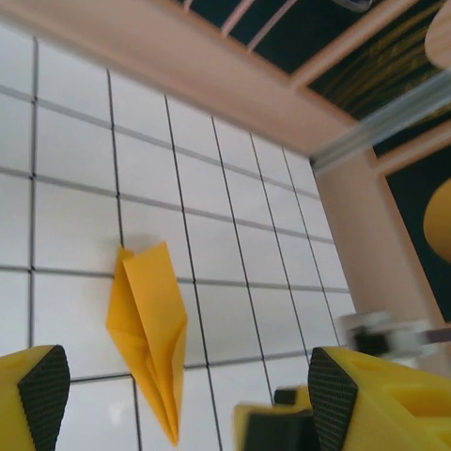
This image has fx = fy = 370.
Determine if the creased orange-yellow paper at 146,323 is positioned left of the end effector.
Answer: Yes.
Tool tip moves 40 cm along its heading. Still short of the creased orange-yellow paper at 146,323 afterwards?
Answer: No.
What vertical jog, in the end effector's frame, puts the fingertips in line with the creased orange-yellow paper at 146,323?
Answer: Down: 16.9 cm.
